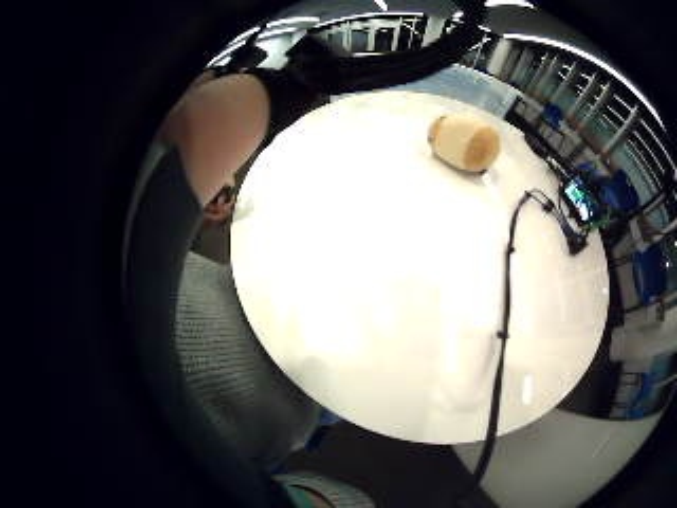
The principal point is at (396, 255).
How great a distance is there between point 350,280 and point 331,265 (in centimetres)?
2.5

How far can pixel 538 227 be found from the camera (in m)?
0.257

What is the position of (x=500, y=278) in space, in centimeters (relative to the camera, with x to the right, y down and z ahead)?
(13.3, 2.9, 19.7)

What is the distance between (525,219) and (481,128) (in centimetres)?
17.8

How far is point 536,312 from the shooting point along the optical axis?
190 millimetres

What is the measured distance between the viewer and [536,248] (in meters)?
0.234

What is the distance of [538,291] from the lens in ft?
0.667

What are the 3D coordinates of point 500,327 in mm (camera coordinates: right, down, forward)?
(123, 84, 171)

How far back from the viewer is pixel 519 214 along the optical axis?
25.7 cm

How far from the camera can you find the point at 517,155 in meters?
0.362

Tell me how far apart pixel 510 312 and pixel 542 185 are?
0.397m

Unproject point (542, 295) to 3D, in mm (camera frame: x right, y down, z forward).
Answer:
(227, 61, 202)

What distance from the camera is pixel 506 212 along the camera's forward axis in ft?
0.818

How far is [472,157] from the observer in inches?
9.24

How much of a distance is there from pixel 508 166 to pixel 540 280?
0.913ft

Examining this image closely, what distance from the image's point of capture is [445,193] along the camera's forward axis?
0.235 metres
